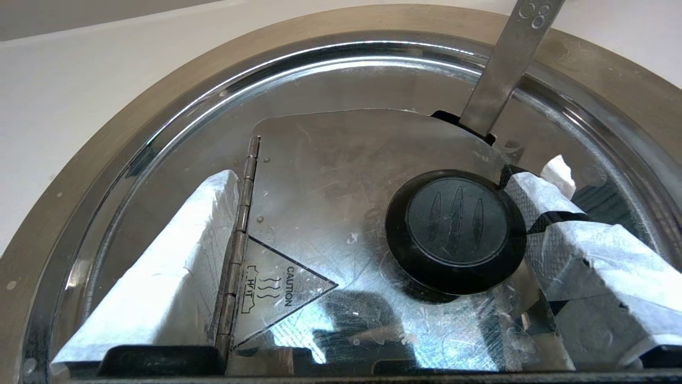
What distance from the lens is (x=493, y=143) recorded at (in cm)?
14.9

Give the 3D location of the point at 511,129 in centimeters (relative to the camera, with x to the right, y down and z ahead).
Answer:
(7.5, -2.8, 15.1)

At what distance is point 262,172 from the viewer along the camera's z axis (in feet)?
0.46

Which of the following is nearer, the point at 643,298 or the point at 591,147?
the point at 643,298

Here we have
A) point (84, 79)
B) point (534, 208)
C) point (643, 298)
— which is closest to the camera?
point (643, 298)

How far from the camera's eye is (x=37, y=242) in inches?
5.28

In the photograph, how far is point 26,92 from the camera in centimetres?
20.7

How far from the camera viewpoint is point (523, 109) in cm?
15.4

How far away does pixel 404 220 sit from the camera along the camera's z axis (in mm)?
109

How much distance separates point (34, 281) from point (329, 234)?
0.11m

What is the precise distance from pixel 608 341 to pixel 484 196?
0.05m

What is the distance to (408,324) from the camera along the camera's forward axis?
112 mm

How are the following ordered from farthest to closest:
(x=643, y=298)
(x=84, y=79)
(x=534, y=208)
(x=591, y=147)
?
(x=84, y=79)
(x=591, y=147)
(x=534, y=208)
(x=643, y=298)

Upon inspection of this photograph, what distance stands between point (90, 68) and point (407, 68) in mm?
195

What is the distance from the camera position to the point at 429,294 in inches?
4.60

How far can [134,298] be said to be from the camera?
71 millimetres

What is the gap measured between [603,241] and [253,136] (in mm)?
132

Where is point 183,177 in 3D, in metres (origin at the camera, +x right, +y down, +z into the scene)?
(-0.073, -0.007, 0.156)

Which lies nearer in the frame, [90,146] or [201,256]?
[201,256]

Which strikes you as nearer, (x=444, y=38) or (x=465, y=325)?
(x=465, y=325)

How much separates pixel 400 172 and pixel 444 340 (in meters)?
0.06

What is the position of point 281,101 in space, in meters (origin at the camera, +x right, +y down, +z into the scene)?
(-0.031, -0.046, 0.173)

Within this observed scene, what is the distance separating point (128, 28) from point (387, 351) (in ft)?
0.84
